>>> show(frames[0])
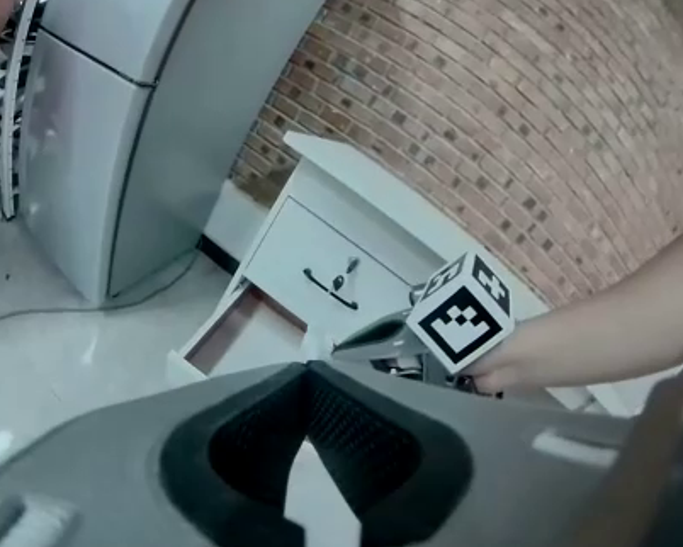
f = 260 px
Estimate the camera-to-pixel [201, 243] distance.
Roughly 1.076 m
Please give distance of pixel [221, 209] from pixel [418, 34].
Roughly 1.020 m
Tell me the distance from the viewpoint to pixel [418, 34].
Roughly 0.638 m
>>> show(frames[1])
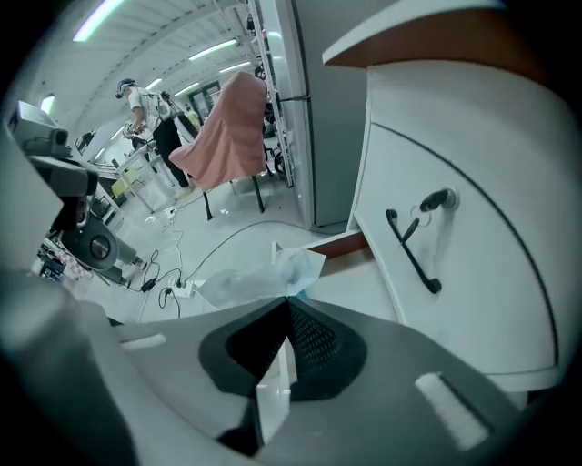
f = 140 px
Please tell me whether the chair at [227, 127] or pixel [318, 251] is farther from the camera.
The chair at [227, 127]
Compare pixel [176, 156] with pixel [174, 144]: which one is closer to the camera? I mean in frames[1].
Pixel [176, 156]
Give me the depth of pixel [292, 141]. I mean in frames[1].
Roughly 0.600 m
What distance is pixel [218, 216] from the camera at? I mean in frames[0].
Roughly 1.016 m
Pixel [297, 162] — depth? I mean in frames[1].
Roughly 0.596 m
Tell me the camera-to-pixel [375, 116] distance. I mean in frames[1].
Roughly 0.136 m
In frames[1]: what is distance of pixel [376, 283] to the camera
Roughly 0.335 m
